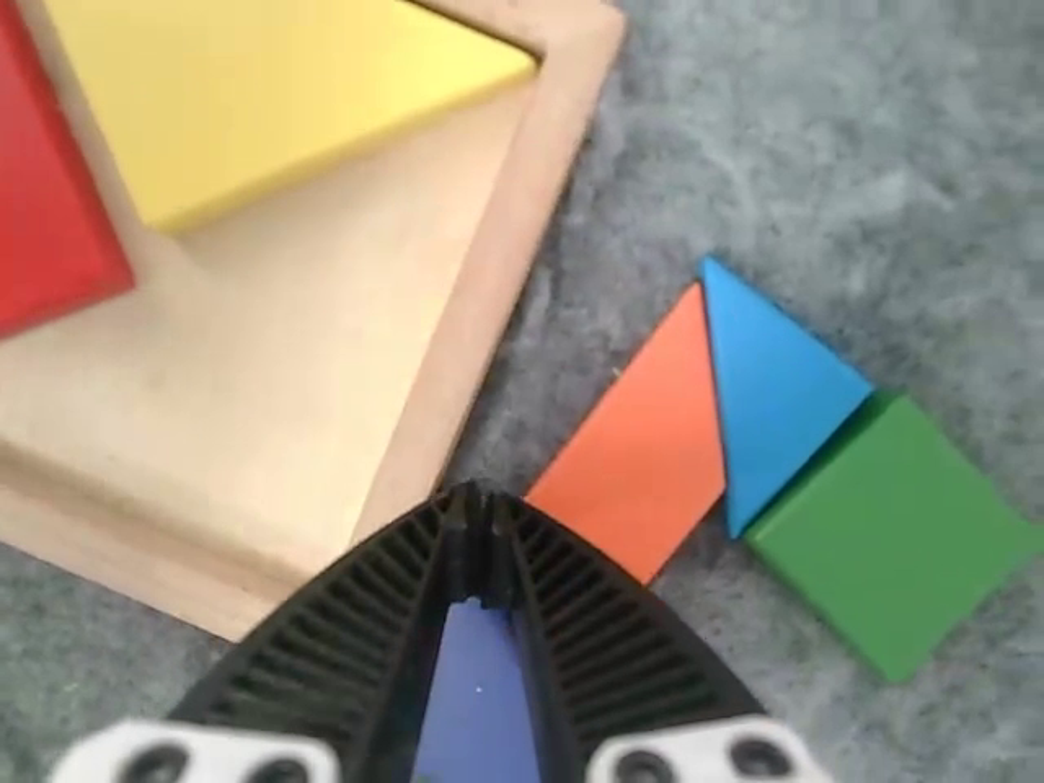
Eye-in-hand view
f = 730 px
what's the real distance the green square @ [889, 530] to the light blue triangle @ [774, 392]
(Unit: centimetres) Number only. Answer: 3.0
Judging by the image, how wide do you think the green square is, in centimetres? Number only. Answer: 3.6
